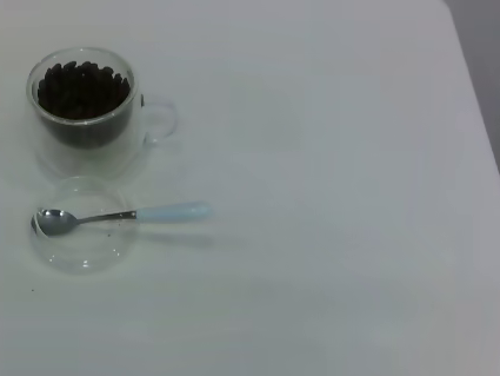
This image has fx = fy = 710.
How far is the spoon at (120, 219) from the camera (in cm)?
57.9
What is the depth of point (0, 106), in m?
0.652
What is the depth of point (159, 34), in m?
0.699
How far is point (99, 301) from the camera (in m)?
0.541
